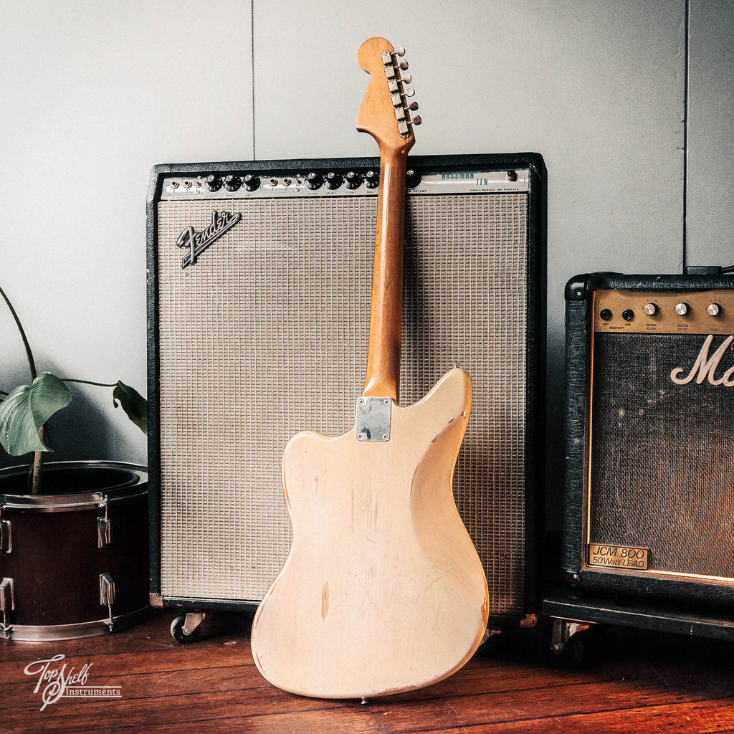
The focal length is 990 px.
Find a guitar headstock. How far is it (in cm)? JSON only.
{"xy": [386, 96], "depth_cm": 168.7}
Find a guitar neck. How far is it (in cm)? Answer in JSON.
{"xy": [388, 277], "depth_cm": 163.8}
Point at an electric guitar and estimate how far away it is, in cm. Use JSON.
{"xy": [375, 495], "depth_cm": 155.1}
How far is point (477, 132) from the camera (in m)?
2.066
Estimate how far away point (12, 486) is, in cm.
193.8
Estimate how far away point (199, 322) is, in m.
1.746
